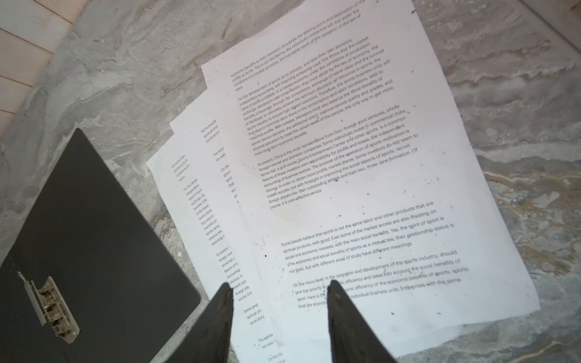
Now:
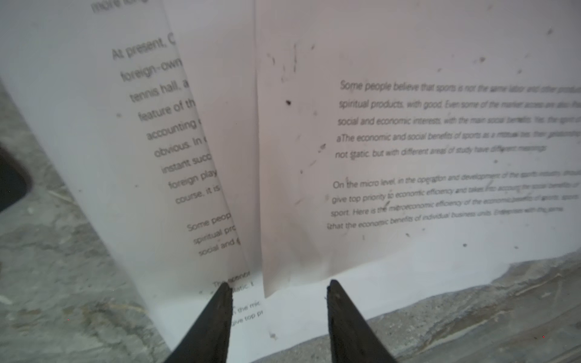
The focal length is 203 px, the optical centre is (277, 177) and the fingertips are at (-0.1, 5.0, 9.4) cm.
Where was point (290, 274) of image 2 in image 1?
[290, 335]
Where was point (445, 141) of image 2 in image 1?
[341, 254]
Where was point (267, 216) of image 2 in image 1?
[271, 303]
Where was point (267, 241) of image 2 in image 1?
[274, 314]
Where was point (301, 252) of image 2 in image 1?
[290, 321]
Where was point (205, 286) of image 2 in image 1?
[256, 342]
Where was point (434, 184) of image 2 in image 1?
[347, 276]
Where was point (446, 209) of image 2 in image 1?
[364, 290]
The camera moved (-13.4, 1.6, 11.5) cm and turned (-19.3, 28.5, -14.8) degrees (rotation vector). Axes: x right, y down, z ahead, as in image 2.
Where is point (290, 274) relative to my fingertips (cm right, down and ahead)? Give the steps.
In image 1: (290, 335)
Lens distortion: small
Corrected for the turn = (290, 335) rotated by (19.3, -28.5, 14.8) degrees = (158, 244)
Shift in x = 158 - 290 = -132 px
Pixels from centre = 158 - 277 = -119 px
Depth = (focal length * move right - pixels from centre * move ahead) / shift = (203 * (-13.4) - (-119) * 11.5) / (-132) = (-2720.2 - (-1368.5)) / (-132) = -1351.7 / (-132) = 10.2 cm
Right of the camera ≈ 0.7 cm
Down from the camera ≈ 4.6 cm
Offset = (right, down, depth) - fingertips = (0.7, 4.6, 10.2) - (-0.1, 5.0, 9.4) = (0.8, -0.4, 0.8) cm
Is that point where the fingertips would close? maybe
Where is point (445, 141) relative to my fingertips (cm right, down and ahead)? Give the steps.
In image 1: (341, 254)
Lens distortion: small
Corrected for the turn = (341, 254) rotated by (19.3, -28.5, 14.8) degrees = (225, 181)
Shift in x = 225 - 445 = -220 px
Pixels from centre = 225 - 277 = -52 px
Depth = (focal length * move right - pixels from centre * move ahead) / shift = (203 * (-13.4) - (-52) * 11.5) / (-220) = (-2720.2 - (-598)) / (-220) = -2122.2 / (-220) = 9.6 cm
Right of the camera = (x - centre x) * depth / focal length = (445 - 277) * 9.6 / 203 = 7.9 cm
Down from the camera = (y - centre y) * depth / focal length = (141 - 177) * 9.6 / 203 = -1.7 cm
Offset = (right, down, depth) - fingertips = (7.9, -1.7, 9.6) - (-0.1, 5.0, 9.4) = (8.0, -6.7, 0.2) cm
Is that point where the fingertips would close? no
